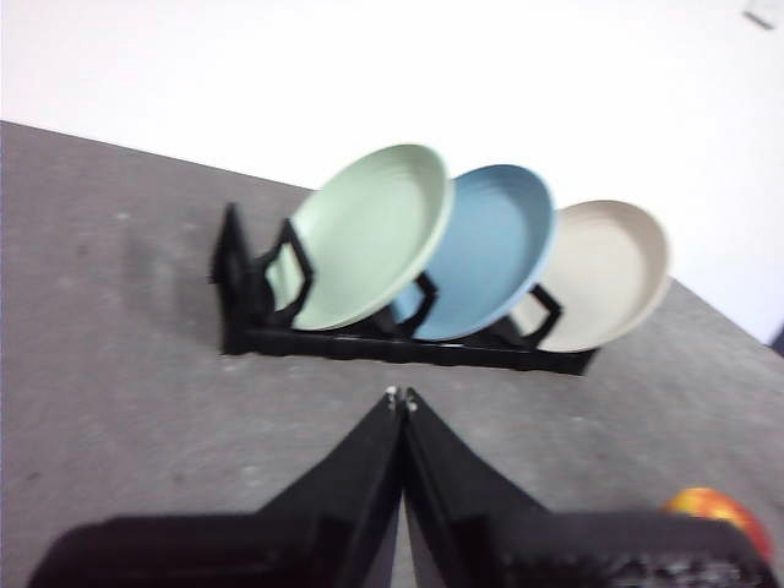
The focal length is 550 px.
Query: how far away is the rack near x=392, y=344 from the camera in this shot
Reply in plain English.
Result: Around 50.5 centimeters.
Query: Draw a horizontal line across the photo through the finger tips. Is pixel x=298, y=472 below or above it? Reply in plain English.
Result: Pixel x=298, y=472 appears below the finger tips in the photo.
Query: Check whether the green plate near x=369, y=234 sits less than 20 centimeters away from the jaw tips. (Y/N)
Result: N
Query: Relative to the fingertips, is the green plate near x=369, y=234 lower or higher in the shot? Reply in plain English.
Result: In the shot, the green plate near x=369, y=234 appears higher than the fingertips.
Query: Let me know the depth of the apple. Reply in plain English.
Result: The apple sits about 38.9 centimeters away.
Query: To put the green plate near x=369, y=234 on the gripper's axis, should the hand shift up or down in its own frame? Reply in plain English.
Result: To aim directly at the green plate near x=369, y=234, the end effector must shift, in its own frame, down.
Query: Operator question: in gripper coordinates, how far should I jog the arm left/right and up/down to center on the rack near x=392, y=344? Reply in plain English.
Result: The in-plane displacement from the gripper axis to the rack near x=392, y=344 amounts to 0.8 centimeters left and 14.8 centimeters down.
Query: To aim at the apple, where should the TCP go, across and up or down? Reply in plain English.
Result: The move is 22.0 centimeters right and 20.3 centimeters down.
